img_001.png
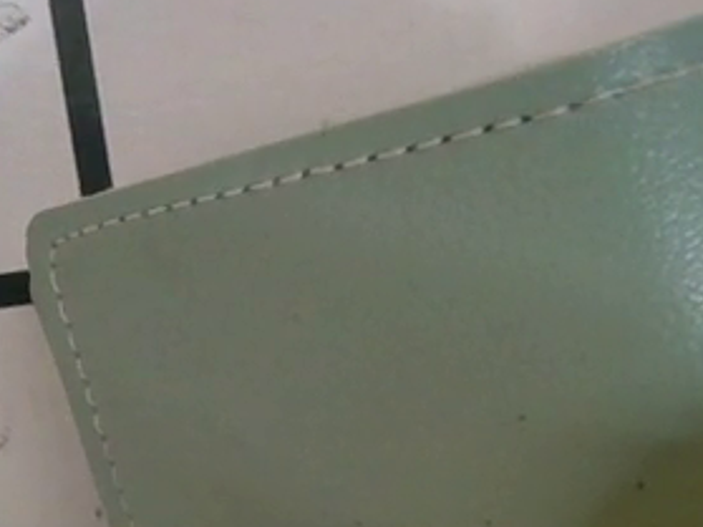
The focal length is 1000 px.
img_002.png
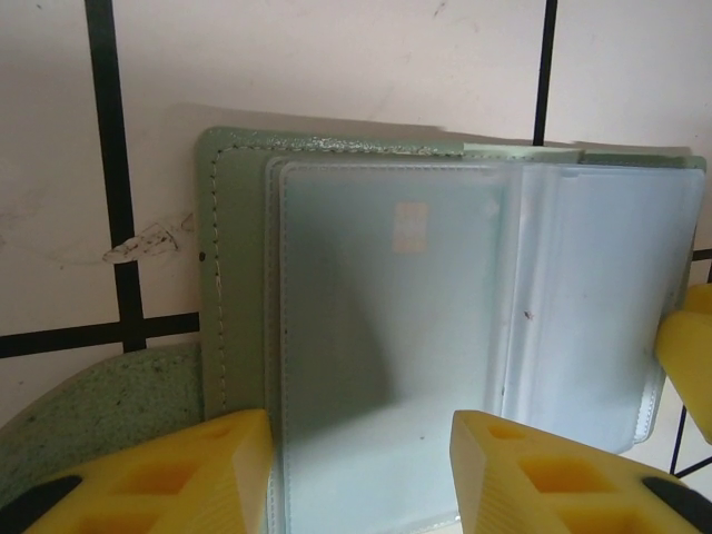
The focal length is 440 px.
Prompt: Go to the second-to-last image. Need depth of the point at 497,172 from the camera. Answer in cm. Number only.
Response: 8.3

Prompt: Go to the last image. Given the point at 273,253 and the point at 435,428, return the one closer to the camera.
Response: point at 273,253

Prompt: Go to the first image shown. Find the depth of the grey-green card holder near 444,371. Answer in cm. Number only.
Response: 8.5

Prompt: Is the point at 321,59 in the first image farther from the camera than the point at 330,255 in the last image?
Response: yes

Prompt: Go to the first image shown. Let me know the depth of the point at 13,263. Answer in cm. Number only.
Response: 11.4

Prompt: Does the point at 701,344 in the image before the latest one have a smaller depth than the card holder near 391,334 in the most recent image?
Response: yes

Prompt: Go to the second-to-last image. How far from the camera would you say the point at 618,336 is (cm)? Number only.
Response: 8.1

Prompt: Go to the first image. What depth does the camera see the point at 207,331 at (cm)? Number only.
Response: 9.1

